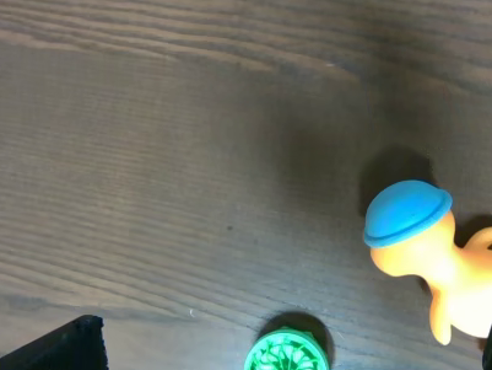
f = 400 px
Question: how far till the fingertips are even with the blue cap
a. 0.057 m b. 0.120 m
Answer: b

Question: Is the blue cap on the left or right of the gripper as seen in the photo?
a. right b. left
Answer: a

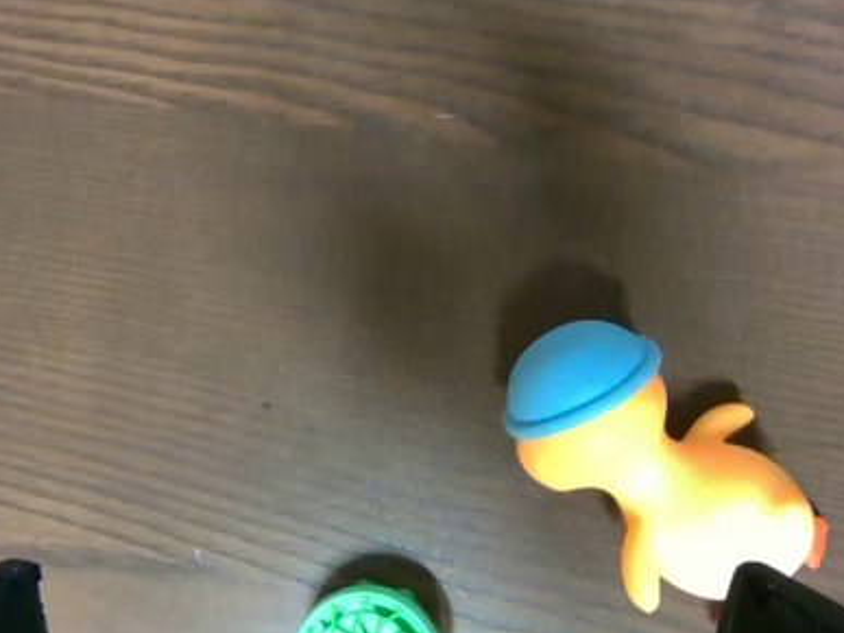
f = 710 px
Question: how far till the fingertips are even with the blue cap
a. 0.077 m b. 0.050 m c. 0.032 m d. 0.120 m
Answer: d

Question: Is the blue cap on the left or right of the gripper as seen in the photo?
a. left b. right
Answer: b

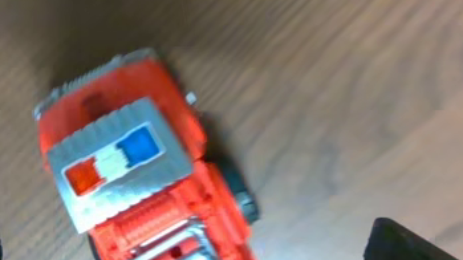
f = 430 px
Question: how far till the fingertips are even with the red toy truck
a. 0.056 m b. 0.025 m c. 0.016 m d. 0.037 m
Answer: d

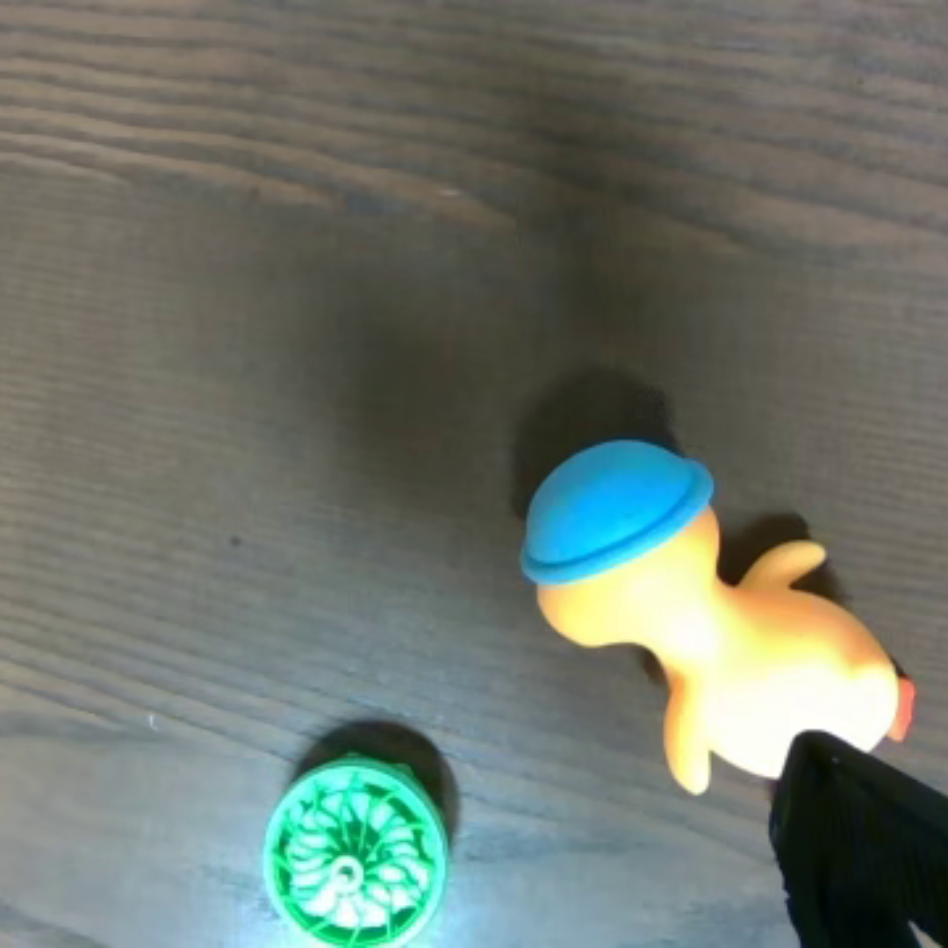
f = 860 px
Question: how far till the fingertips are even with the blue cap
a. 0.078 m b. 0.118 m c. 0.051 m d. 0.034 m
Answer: b

